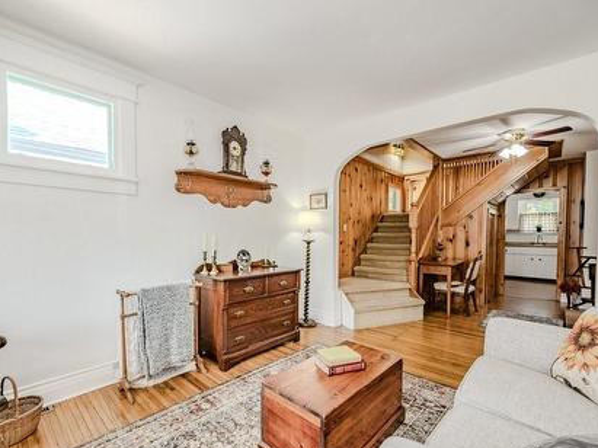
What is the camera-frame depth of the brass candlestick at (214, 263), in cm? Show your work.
Edges: (212, 249), (215, 275)
True size across the line of sight ≈ 27.0 cm
Apparent size = √((215 - 212)² + (275 - 249)²) = 26 px
Focal length ≈ 300 px
Depth = focal length · true size / apparent size = 300 · 27.0 / 26 = 311.5 cm
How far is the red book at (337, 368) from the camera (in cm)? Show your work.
Edges: (315, 365), (365, 365)
True size across the line of sight ≈ 29.2 cm
Apparent size = 365 - 315 = 50 px
Depth = focal length · true size / apparent size = 300 · 29.2 / 50 = 175.2 cm
